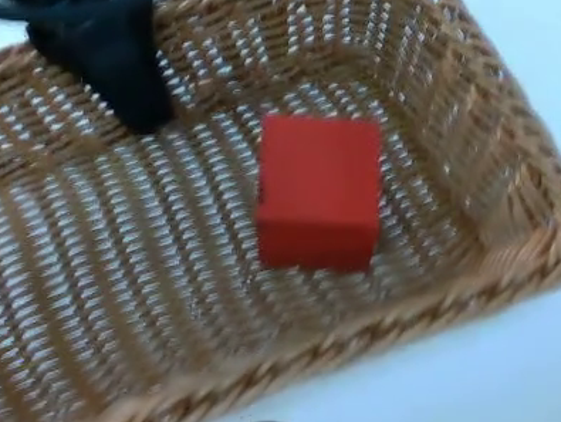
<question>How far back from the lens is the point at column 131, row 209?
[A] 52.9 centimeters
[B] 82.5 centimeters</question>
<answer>A</answer>
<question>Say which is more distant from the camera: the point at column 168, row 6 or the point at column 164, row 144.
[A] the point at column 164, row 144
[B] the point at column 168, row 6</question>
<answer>A</answer>
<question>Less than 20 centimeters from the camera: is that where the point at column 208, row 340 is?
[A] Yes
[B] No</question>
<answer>B</answer>
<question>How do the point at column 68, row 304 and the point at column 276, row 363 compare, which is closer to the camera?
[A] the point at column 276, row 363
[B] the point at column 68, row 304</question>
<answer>A</answer>
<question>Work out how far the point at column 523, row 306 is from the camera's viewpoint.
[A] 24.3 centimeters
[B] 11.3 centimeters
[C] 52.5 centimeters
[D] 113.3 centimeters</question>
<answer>C</answer>
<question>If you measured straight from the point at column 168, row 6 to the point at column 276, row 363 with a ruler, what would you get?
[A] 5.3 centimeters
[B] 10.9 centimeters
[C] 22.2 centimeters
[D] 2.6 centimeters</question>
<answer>C</answer>
